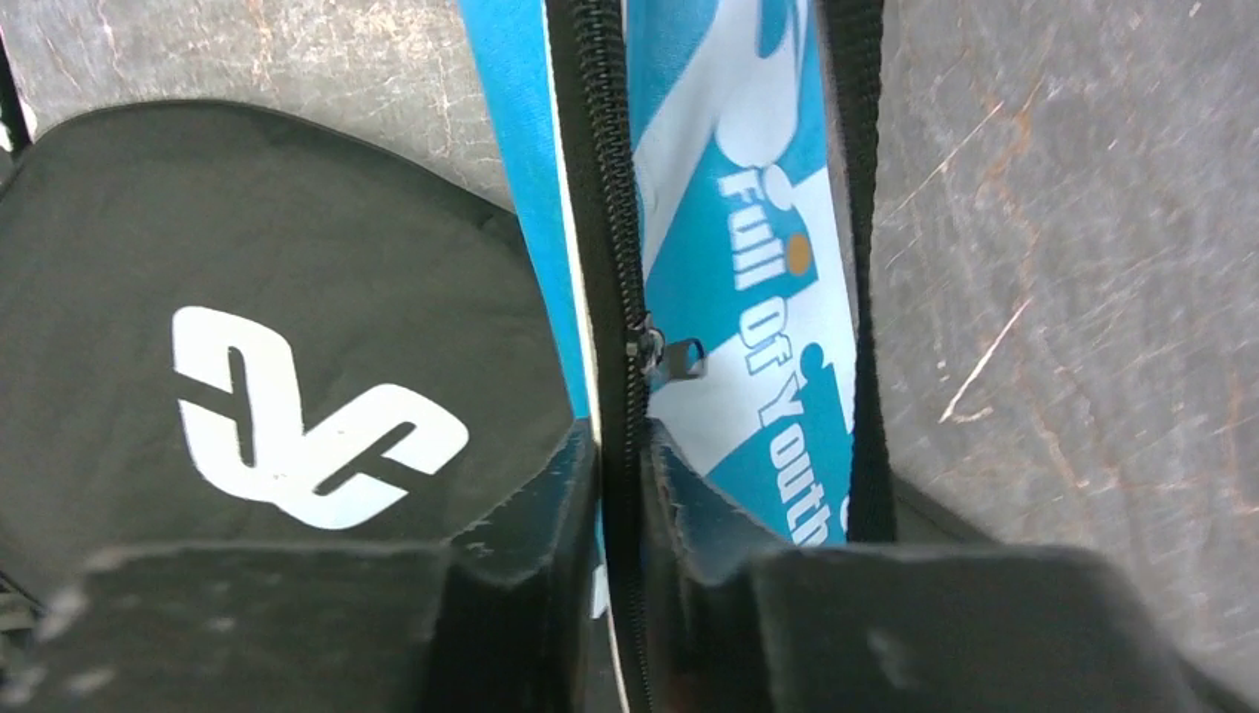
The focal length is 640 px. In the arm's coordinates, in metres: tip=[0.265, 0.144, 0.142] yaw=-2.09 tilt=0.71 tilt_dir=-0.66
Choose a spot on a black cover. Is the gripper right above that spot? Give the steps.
Black cover: at (181, 204)
Going straight down, the gripper lands at: (619, 430)
Error right in the picture ≈ -0.146 m
Error up in the picture ≈ 0.057 m
Picture right, in the arm's axes = (cos(yaw), sin(yaw)) = (cos(-2.09), sin(-2.09)) = (-0.496, -0.868)
Picture up, in the arm's axes = (-sin(yaw), cos(yaw)) = (0.868, -0.496)
Move = error right * picture right + error up * picture up = -0.146 * (-0.496, -0.868) + 0.057 * (0.868, -0.496) = (0.122, 0.098) m
Goal = tip + move = (0.265, 0.144) + (0.122, 0.098) = (0.387, 0.242) m
Length of the move = sqrt(0.122^2 + 0.098^2) = 0.156 m
Lined up (within 0.02 m)? 0.156 >= 0.02, so no
